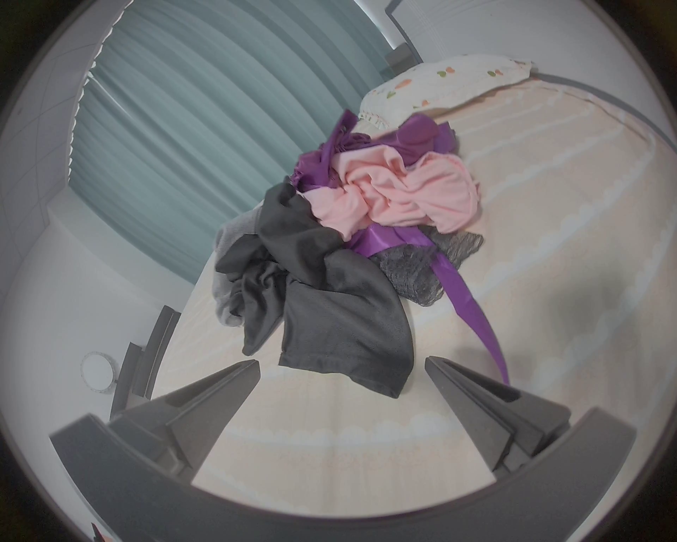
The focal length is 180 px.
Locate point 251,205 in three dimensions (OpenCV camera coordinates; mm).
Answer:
(-758, -577, 1455)

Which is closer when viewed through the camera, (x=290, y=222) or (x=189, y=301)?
(x=290, y=222)

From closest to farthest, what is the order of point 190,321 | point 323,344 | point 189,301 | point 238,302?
point 323,344
point 238,302
point 190,321
point 189,301

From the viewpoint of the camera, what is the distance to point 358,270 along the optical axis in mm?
184

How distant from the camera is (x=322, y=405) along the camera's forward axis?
14.3 centimetres

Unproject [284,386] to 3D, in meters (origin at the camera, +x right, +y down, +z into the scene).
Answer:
(-0.061, 0.130, 0.182)

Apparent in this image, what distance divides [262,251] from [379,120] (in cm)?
53.0

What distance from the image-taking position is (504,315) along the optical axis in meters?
0.096

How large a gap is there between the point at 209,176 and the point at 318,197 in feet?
5.272

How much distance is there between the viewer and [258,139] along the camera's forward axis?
106.9 cm

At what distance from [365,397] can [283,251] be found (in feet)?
0.574

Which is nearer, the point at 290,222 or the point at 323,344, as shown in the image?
the point at 323,344

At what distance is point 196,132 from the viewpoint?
36.86 inches

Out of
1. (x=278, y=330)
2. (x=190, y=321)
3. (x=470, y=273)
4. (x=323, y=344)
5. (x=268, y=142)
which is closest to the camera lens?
(x=470, y=273)

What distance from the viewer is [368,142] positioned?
0.626ft

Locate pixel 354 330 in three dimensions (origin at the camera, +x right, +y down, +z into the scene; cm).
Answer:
(1.4, 5.0, 14.9)

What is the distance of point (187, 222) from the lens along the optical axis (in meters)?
1.512

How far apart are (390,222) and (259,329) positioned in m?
0.231

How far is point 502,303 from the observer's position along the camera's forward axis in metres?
0.101

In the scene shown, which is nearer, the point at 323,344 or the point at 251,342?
the point at 323,344

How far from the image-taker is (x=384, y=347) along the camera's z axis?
0.133m

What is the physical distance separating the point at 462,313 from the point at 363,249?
127 mm

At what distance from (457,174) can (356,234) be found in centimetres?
12.5
